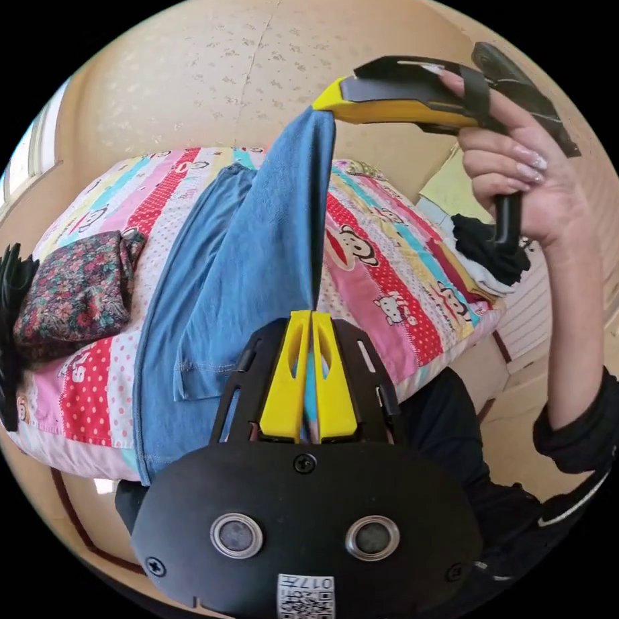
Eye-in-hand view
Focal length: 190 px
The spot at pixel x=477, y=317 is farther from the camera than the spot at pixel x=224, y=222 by nine centimetres.
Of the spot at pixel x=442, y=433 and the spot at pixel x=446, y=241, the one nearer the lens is the spot at pixel x=442, y=433.
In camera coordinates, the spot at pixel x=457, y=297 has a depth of fifty-two centimetres.
